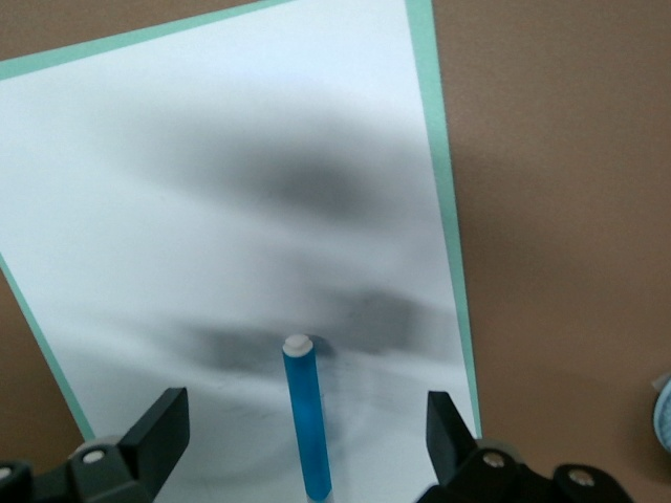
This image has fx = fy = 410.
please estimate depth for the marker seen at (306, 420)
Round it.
Estimated at 21cm.
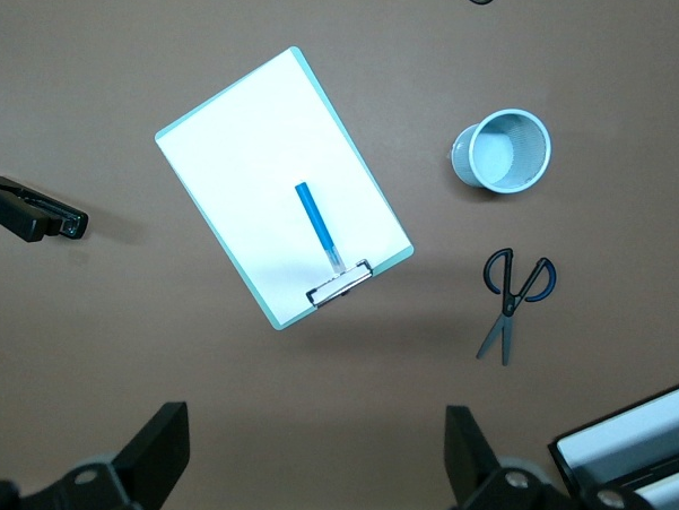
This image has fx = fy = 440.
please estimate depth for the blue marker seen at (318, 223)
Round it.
Estimated at 57cm.
